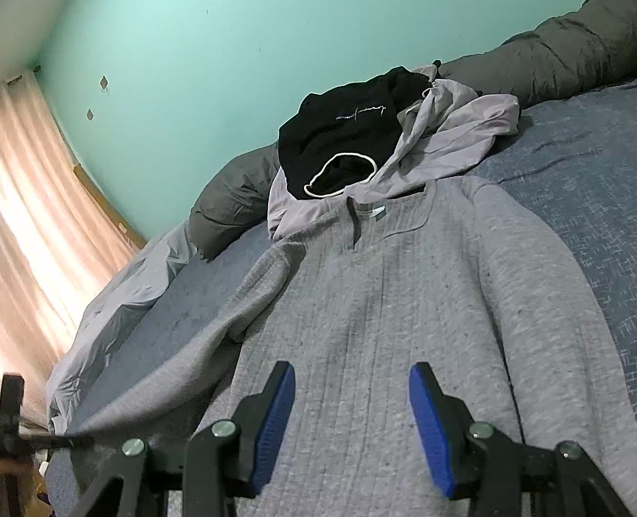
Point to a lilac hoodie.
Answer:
(444,144)

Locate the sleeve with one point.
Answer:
(184, 363)

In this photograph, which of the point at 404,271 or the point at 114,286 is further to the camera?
the point at 114,286

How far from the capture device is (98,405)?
2.143ft

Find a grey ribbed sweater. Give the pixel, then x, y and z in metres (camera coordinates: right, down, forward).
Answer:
[393,327], at (0.072, 0.067, 0.291)

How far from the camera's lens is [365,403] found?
23.9 cm

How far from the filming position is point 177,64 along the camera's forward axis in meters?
1.130

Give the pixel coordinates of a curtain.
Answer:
(5,205)

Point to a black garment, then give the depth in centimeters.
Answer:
(347, 129), 59.9 centimeters

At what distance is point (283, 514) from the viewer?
187 mm

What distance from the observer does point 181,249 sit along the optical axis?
135.0 cm

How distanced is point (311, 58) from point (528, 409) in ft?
3.916

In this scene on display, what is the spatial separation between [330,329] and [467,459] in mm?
278

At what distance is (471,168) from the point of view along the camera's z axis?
0.469 m

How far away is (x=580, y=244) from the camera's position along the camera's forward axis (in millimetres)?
224

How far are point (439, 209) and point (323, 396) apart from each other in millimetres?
276

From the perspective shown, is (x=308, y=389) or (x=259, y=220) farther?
(x=259, y=220)

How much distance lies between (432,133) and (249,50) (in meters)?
0.905

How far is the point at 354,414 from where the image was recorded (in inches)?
9.29

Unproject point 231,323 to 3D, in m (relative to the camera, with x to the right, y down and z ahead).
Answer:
(-0.118, 0.085, 0.405)

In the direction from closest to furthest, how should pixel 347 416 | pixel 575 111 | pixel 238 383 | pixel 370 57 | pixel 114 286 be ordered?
pixel 347 416 < pixel 238 383 < pixel 575 111 < pixel 370 57 < pixel 114 286

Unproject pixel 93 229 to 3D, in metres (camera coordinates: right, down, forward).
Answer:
(-1.485, -0.230, 1.657)
